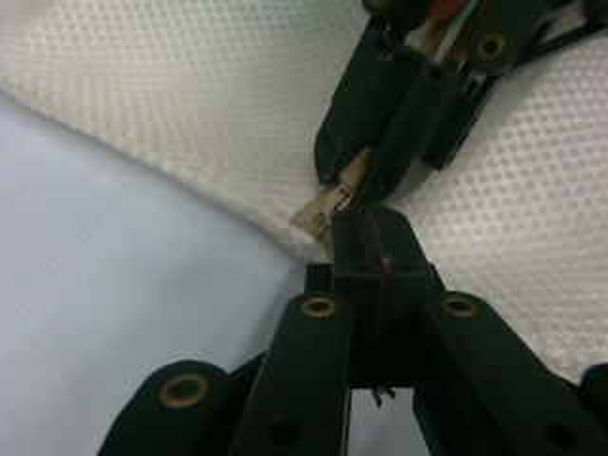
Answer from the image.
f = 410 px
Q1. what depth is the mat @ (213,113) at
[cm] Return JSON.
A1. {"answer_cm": 14.7}

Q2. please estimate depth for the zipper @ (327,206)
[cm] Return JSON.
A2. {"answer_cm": 10.4}

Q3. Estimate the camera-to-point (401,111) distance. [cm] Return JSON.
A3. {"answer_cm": 9.6}

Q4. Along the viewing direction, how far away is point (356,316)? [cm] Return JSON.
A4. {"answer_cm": 7.3}

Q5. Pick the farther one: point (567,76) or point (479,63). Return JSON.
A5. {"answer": "point (567,76)"}

